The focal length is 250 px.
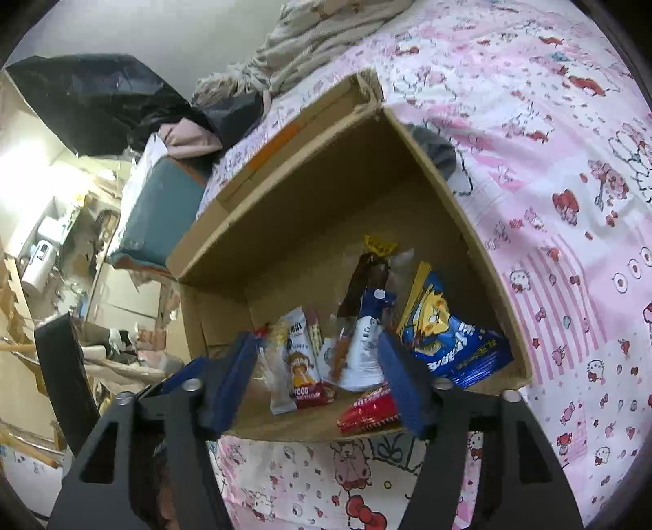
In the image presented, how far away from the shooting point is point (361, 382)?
0.195 meters

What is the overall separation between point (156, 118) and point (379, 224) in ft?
3.398

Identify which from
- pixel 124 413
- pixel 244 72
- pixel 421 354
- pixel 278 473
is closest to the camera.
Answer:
pixel 124 413

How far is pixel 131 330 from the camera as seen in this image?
1.934m

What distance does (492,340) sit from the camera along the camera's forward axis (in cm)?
11.8

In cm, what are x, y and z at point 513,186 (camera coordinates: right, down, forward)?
(18.1, -7.8, 16.8)

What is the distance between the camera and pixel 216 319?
0.950 ft

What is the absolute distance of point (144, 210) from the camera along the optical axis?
0.553 meters

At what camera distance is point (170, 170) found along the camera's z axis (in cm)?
70.3

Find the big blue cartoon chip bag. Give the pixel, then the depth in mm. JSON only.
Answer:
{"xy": [443, 338], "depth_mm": 135}

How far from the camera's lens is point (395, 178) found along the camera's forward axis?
211 mm

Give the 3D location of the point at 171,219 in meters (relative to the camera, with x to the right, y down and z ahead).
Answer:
(-0.415, -0.150, 0.626)

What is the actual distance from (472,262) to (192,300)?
0.963ft

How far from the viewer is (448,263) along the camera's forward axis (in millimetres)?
195

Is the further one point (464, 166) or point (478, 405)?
point (464, 166)

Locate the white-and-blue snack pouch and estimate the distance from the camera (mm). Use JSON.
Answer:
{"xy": [364, 354], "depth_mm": 195}

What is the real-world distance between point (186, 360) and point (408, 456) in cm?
180.3

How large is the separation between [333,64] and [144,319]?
2631 millimetres

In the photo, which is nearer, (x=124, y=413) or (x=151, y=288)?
(x=124, y=413)
